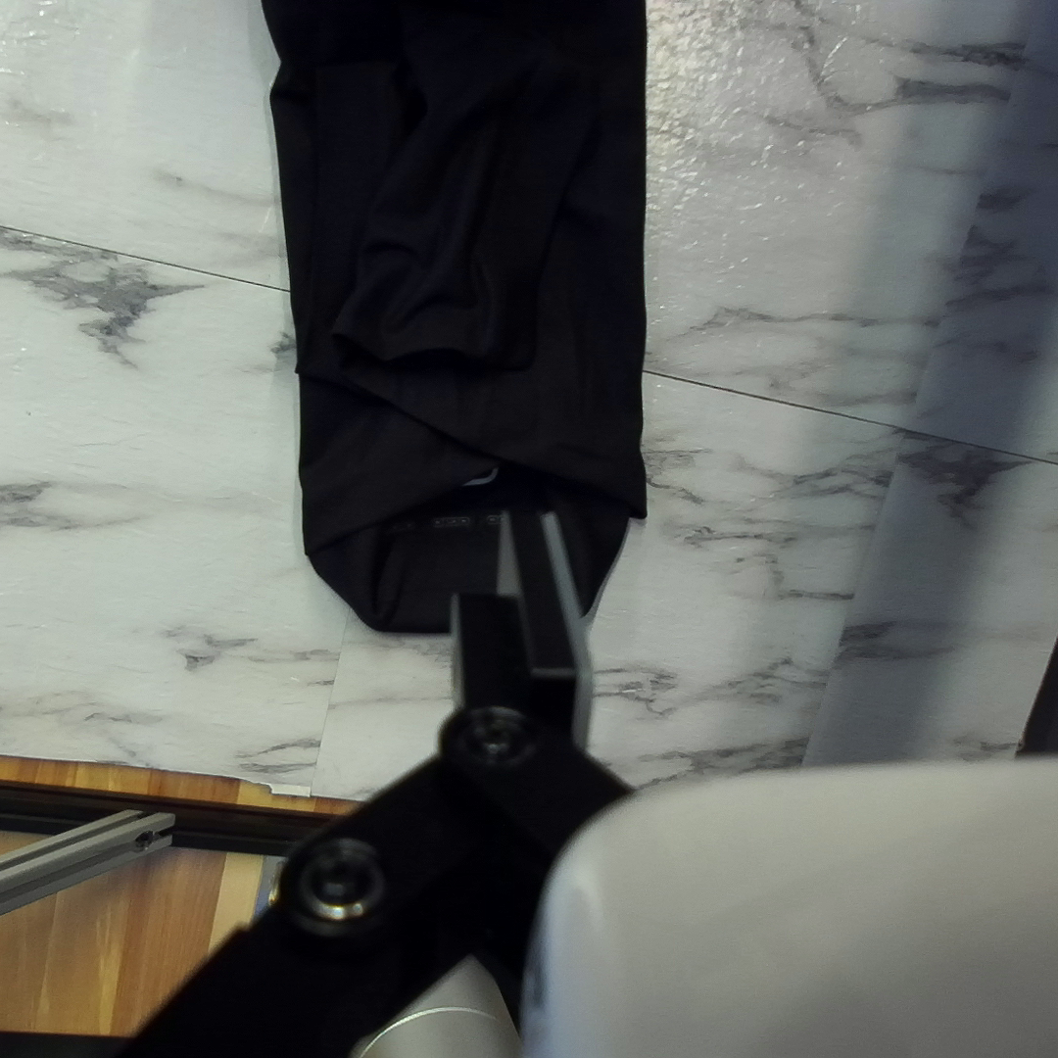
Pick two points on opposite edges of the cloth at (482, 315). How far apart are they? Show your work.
Actual size ≈ 18.7 cm
Opposite edges: (294, 315), (644, 315)
Size in the image = 644 - 294 = 350 px
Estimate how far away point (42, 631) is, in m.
0.547
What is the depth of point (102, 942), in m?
0.602
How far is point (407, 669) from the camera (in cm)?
59.1
